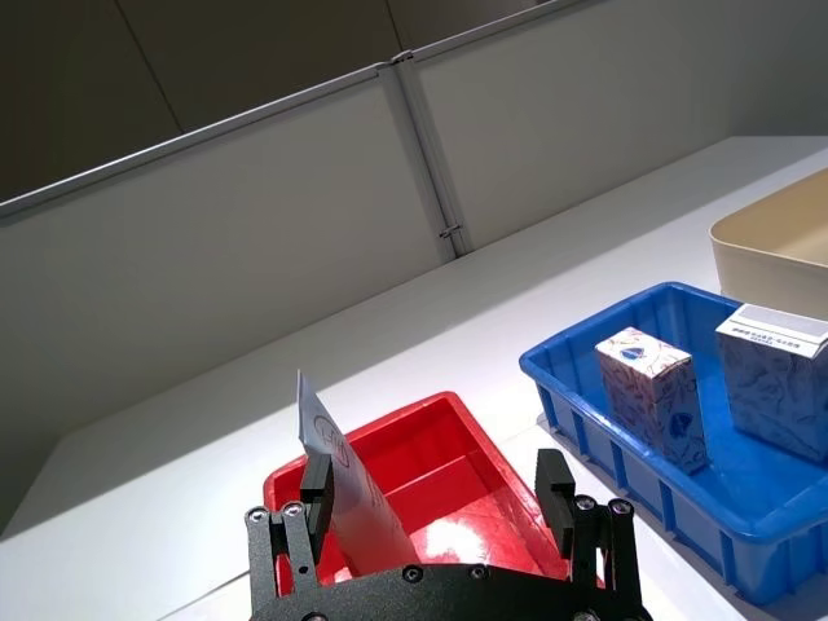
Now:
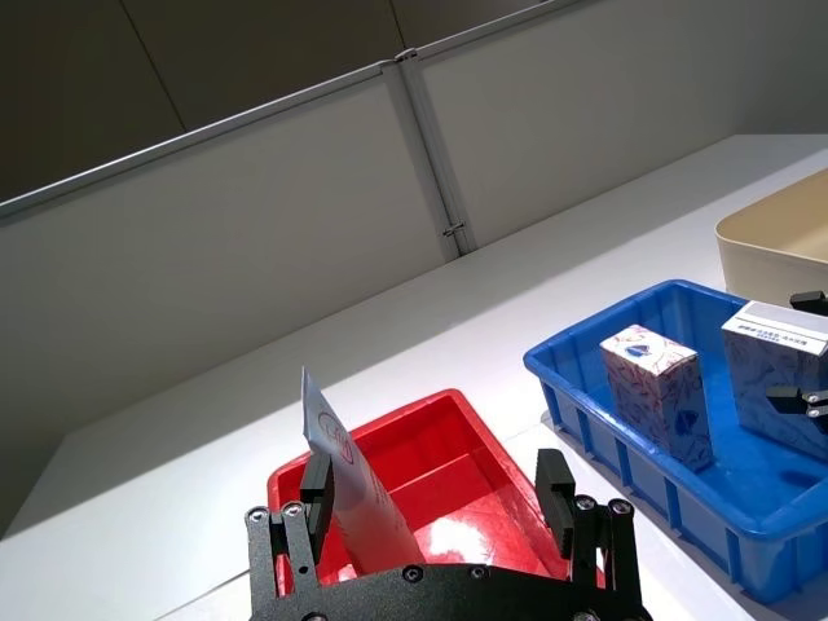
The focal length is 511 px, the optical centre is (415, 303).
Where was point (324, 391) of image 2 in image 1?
[320, 393]
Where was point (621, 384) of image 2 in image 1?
[616, 387]
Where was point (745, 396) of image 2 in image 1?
[739, 398]
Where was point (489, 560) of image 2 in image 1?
[486, 562]
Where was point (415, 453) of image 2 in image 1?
[411, 455]
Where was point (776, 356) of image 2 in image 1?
[770, 359]
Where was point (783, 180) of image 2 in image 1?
[777, 182]
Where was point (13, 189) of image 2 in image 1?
[8, 190]
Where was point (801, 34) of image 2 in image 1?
[795, 37]
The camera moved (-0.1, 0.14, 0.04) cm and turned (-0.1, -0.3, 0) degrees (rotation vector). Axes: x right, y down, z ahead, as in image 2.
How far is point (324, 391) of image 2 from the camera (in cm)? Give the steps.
In image 1: (320, 393)
Lens distortion: small
Without the rotation = (320, 393) rotated by (0.1, 0.3, 0) degrees = (323, 392)
Disparity in x = 323 - 324 = -1 px, too small to triangulate
Depth by eye ≈ 68.3 cm
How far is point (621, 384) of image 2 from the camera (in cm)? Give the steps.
In image 1: (616, 387)
Lens distortion: small
Without the rotation = (616, 387) rotated by (0.1, 0.3, 0) degrees = (619, 386)
Disparity in x = 619 - 621 = -2 px, too small to triangulate
Depth by eye ≈ 37.9 cm
